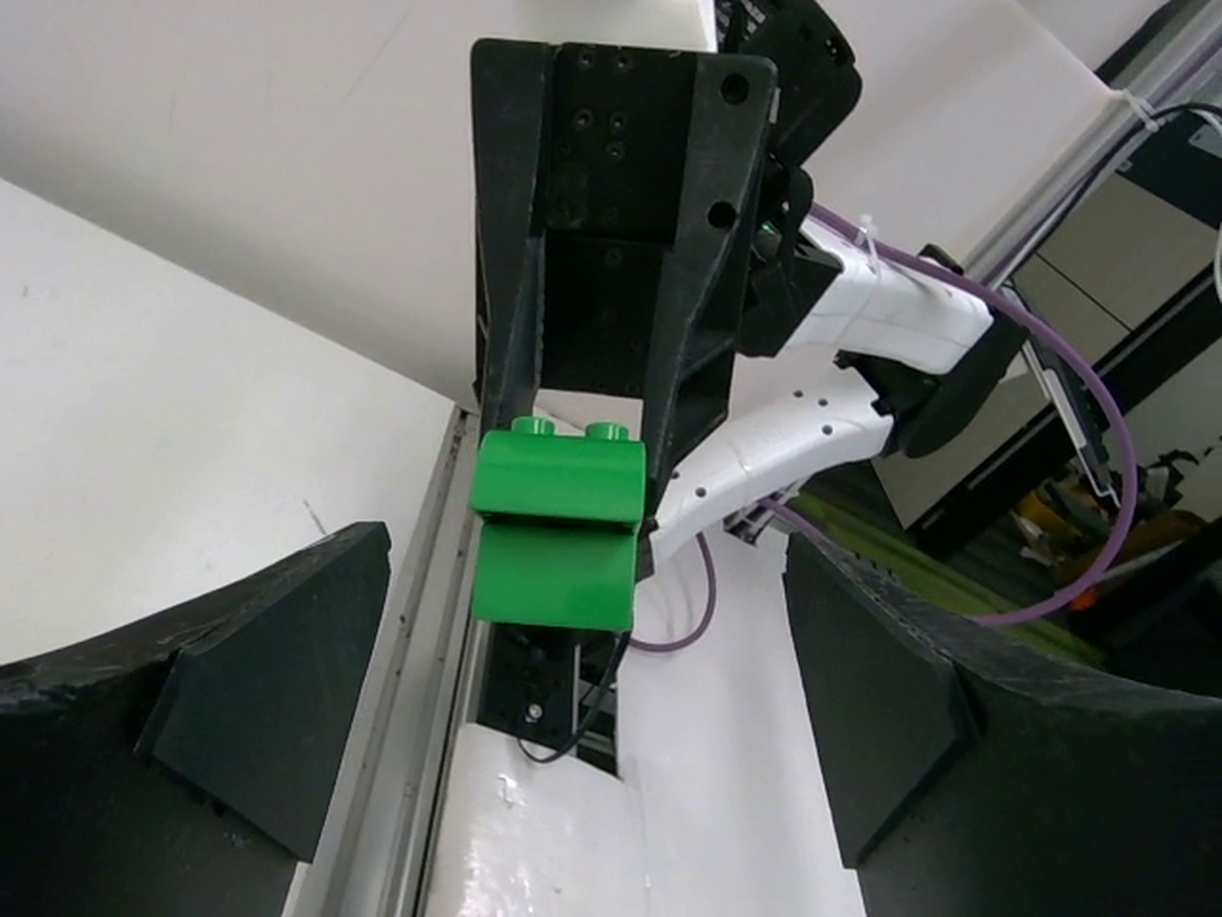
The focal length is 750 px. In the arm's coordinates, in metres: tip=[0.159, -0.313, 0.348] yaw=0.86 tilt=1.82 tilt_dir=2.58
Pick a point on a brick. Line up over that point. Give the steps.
Brick: at (552, 526)
Going straight down, the gripper lands at: (580, 549)
Offset right in the picture ≈ -0.006 m
Offset up in the picture ≈ 0.003 m
Picture right, in the arm's axes = (cos(yaw), sin(yaw)) = (cos(0.86), sin(0.86)) = (0.652, 0.758)
Picture up, in the arm's axes = (-sin(yaw), cos(yaw)) = (-0.758, 0.652)
Move = offset right × picture right + offset up × picture up = -0.006 × (0.652, 0.758) + 0.003 × (-0.758, 0.652) = (-0.006, -0.003) m
Goal = tip + move = (0.159, -0.313) + (-0.006, -0.003) = (0.153, -0.316) m
Distance to move = √((-0.006)² + (-0.003)²) = 0.007 m
Lined up before the move (within 0.02 m)? 0.007 < 0.02, so yes
